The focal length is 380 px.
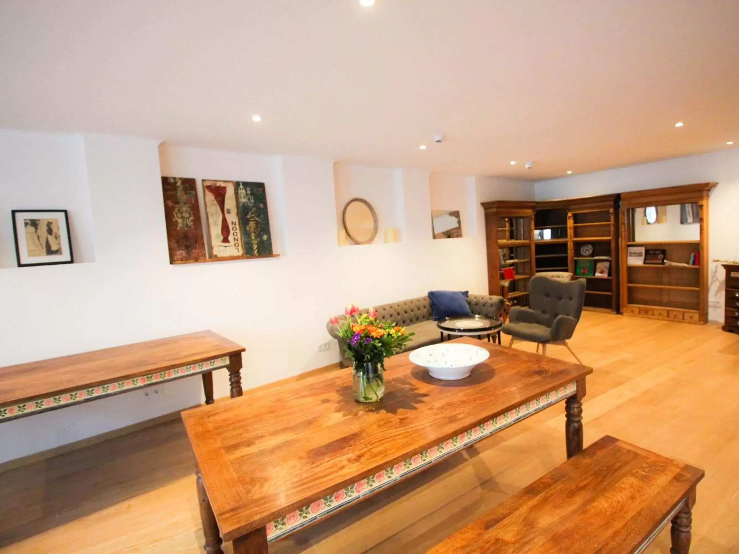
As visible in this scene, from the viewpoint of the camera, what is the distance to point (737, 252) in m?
5.17

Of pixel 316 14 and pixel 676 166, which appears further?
pixel 676 166

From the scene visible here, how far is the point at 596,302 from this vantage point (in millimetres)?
6818

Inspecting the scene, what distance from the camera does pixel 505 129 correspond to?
355cm

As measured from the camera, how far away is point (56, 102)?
2.49 m

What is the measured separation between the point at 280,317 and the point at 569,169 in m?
5.19

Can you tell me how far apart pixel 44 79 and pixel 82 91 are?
0.63 feet

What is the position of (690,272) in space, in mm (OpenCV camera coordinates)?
(4971, -71, 5703)

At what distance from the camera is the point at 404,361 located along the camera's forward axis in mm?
2339

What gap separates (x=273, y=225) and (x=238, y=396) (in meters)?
2.01

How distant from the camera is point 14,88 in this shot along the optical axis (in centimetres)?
227

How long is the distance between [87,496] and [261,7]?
119 inches

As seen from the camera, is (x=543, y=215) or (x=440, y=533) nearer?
(x=440, y=533)

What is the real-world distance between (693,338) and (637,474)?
14.7 ft

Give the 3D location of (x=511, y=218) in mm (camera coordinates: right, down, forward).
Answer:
(2577, -1064, 6795)

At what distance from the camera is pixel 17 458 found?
299 cm

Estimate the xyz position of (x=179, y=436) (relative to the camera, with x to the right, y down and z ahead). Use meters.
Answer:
(-1.59, 1.33, 3.25)

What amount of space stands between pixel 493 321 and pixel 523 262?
3226mm

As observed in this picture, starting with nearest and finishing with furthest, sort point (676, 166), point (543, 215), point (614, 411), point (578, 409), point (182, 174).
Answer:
point (578, 409), point (614, 411), point (182, 174), point (676, 166), point (543, 215)

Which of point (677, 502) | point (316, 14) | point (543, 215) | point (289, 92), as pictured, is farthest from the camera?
point (543, 215)

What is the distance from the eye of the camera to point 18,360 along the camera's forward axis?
297 centimetres

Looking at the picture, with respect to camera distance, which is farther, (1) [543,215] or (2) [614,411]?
(1) [543,215]

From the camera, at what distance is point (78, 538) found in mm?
2166
